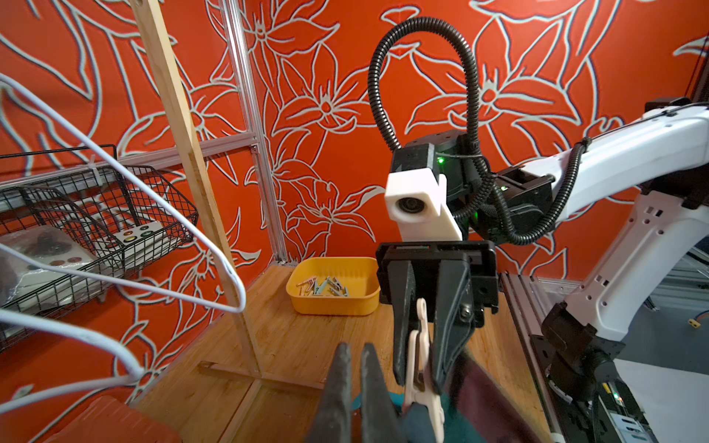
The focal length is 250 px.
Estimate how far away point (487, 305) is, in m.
0.213
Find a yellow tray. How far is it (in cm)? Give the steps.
Position in the image: (353, 270)
Edge pixels: (333, 257), (333, 315)
Span in pixels = 315 − 257 = 58 px
True span ≈ 16.7 cm
Depth = focal length × true span ÷ span in pixels = 250 × 16.7 ÷ 58 = 72.0 cm
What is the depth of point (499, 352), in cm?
50.7
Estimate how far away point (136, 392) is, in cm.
48.9
